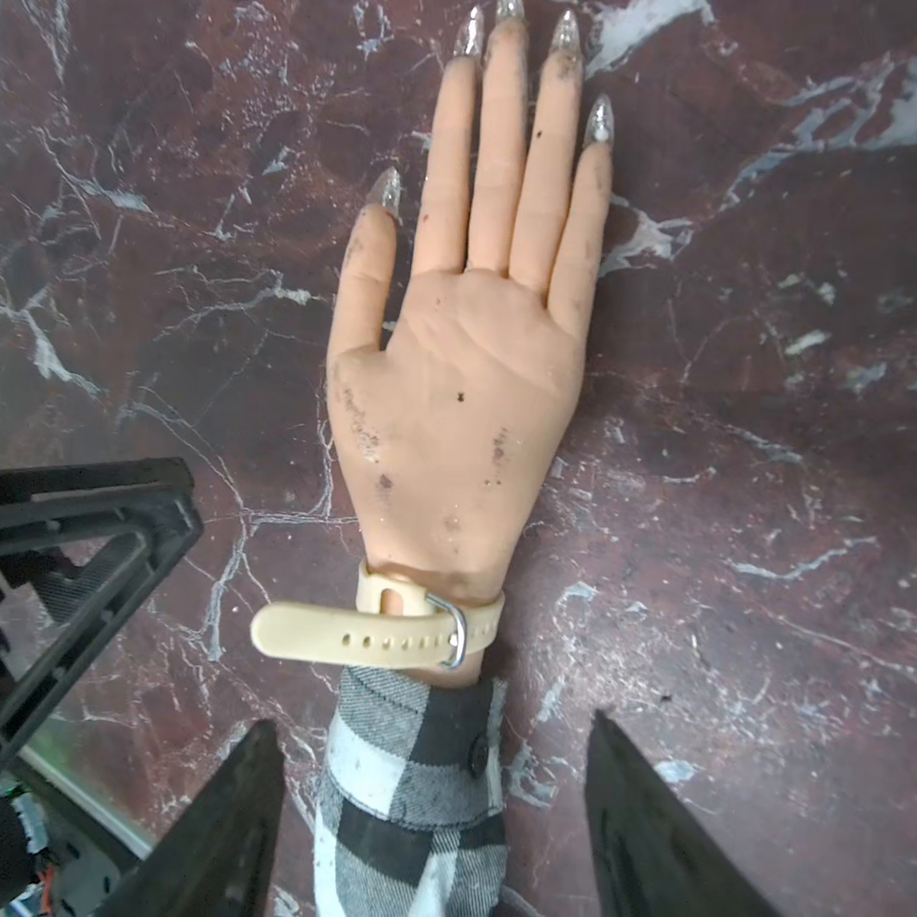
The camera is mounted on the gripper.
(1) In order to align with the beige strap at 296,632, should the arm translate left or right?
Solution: Left.
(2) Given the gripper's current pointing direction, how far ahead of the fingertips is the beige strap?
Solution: 3.9 cm.
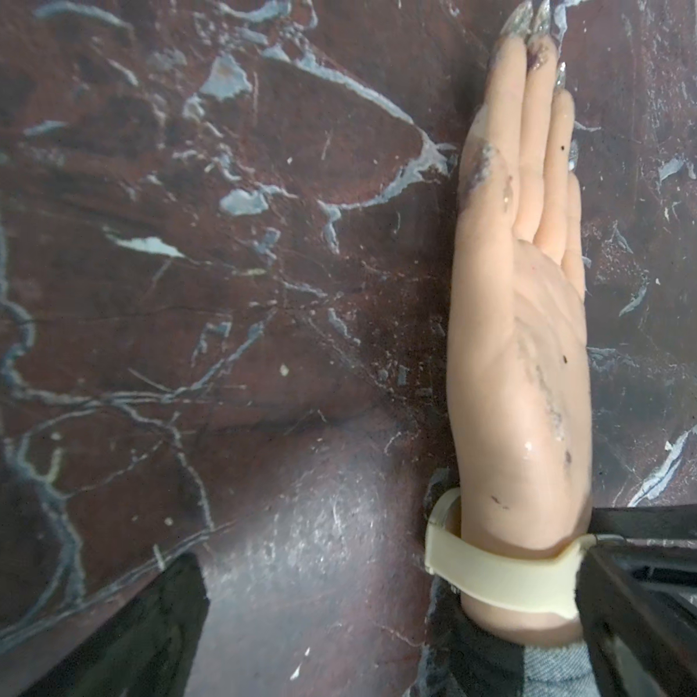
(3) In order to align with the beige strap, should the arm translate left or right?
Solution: Right.
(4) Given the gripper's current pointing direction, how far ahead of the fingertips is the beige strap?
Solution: 1.6 cm.
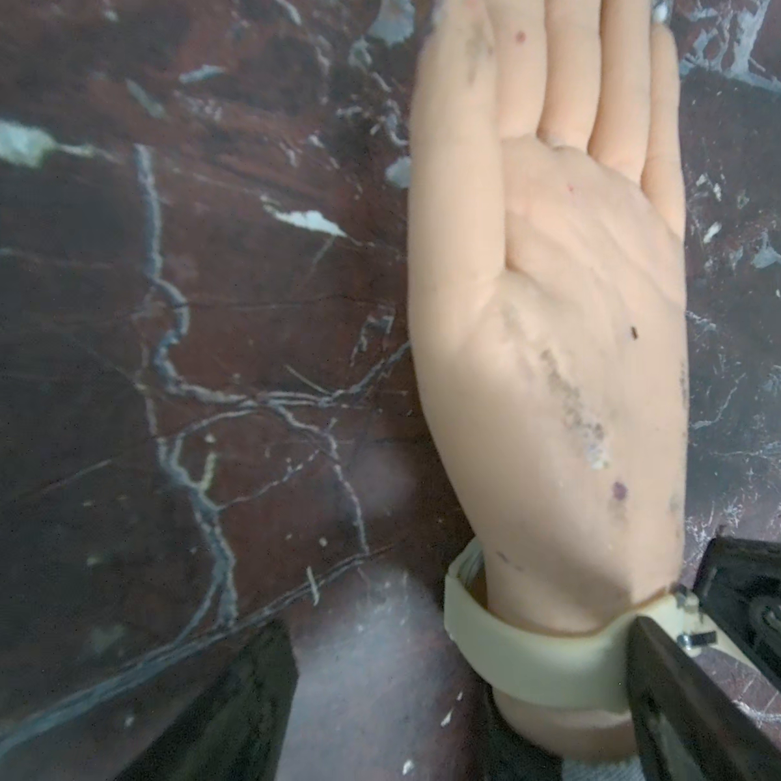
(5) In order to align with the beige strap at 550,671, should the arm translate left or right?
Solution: Right.
